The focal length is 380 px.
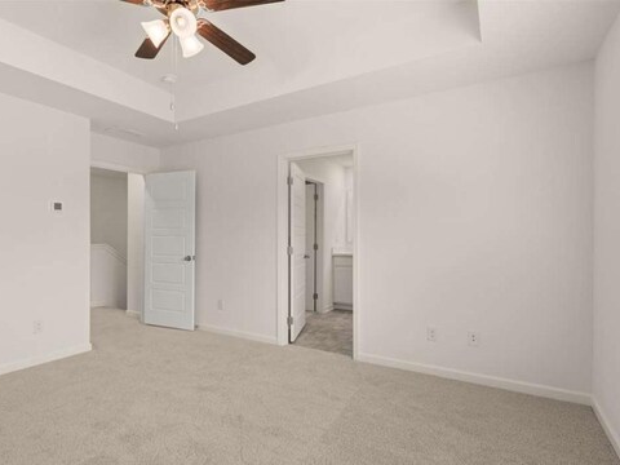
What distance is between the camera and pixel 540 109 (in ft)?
9.62

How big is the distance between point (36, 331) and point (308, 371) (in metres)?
2.58

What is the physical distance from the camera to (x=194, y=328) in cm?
471

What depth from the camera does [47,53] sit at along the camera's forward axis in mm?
2867

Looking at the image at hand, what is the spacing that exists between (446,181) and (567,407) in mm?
1863

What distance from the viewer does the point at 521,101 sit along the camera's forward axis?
3.00 m

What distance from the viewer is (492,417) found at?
2.56m

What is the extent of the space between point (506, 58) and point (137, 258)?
527 centimetres

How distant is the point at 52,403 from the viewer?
103 inches

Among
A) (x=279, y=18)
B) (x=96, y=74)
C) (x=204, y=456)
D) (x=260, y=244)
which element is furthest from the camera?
(x=260, y=244)

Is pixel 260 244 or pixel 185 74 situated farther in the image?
pixel 260 244

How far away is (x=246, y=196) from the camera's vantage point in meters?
4.41

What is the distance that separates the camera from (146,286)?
4947 millimetres

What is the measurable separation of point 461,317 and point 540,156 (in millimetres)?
1390

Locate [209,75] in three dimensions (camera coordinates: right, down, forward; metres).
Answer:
(-0.98, -1.53, 3.62)

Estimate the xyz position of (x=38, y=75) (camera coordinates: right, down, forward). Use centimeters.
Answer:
(-212, -122, 282)

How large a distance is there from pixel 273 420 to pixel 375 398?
0.81 m

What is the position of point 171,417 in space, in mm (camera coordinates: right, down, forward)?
(-924, 1229, 2444)

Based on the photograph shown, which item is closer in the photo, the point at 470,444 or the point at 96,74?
the point at 470,444

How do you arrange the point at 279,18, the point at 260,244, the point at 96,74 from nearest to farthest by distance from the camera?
the point at 279,18, the point at 96,74, the point at 260,244

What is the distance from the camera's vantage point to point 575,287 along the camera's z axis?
2.82 m

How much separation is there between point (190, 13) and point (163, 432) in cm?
241

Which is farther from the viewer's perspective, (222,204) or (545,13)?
(222,204)
